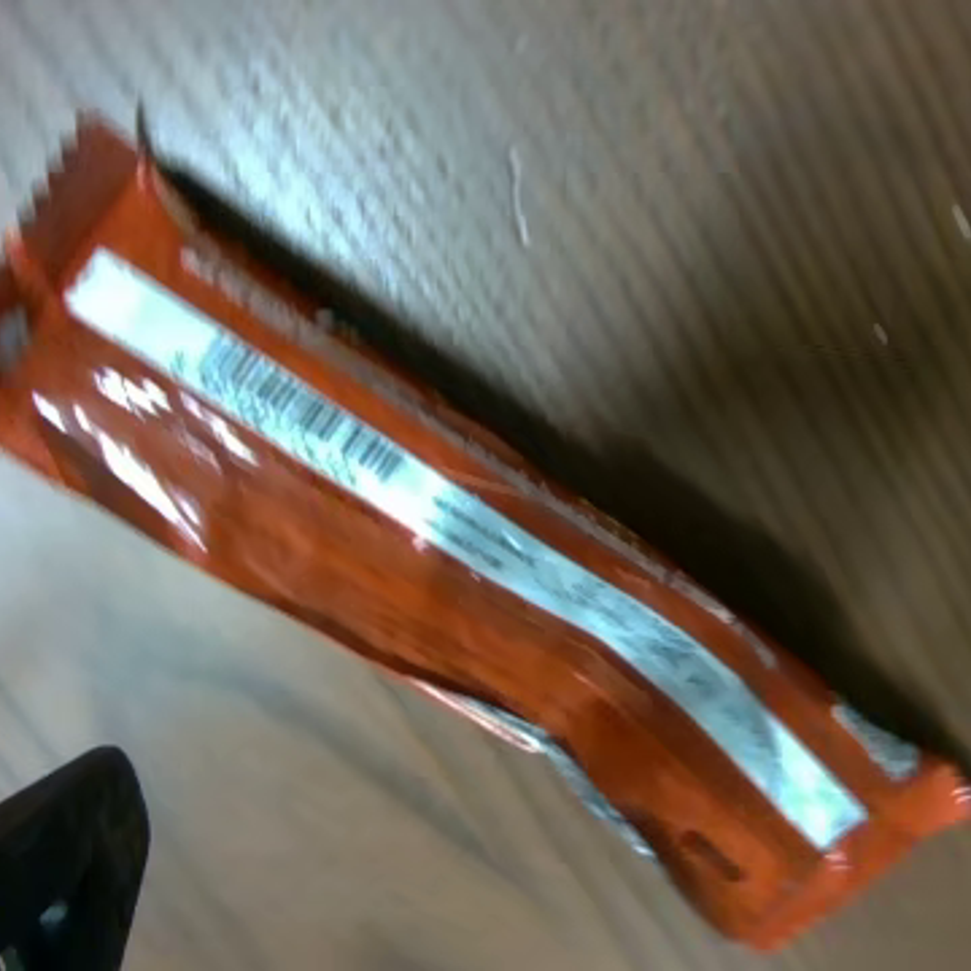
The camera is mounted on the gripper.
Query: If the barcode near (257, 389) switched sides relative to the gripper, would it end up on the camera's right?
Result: Yes
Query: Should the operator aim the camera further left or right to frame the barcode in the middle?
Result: Left
